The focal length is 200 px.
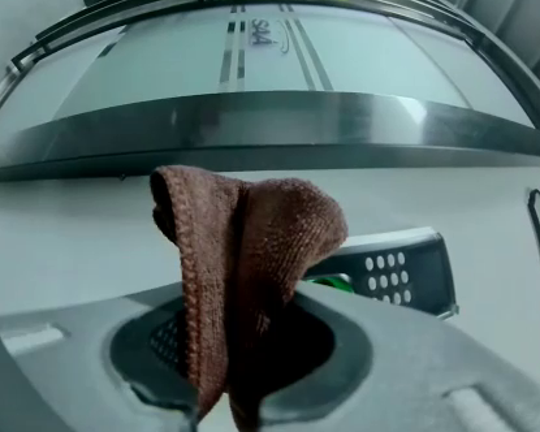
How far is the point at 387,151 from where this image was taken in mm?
177

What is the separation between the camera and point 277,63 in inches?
13.41

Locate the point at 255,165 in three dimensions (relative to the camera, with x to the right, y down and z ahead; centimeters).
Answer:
(-1.3, -4.7, 18.1)

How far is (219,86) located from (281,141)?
0.821 feet

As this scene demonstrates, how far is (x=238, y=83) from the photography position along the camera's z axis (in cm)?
31.1

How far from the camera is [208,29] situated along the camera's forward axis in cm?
40.2

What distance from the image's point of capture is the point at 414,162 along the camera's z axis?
197mm

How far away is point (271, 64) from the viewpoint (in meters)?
0.338

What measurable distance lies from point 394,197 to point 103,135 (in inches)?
12.64

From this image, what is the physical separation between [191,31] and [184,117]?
52.4 centimetres

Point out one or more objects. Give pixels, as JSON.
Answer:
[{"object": "reddish-brown cloth", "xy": [249, 238]}]

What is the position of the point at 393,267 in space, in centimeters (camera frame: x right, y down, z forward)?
(8.8, 3.9, 13.4)

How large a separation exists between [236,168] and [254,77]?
262 millimetres

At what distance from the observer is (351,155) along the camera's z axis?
179mm

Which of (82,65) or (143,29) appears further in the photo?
(143,29)

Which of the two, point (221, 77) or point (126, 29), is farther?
point (126, 29)

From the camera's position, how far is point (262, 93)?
184 mm

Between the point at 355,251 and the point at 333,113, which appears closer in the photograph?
the point at 355,251
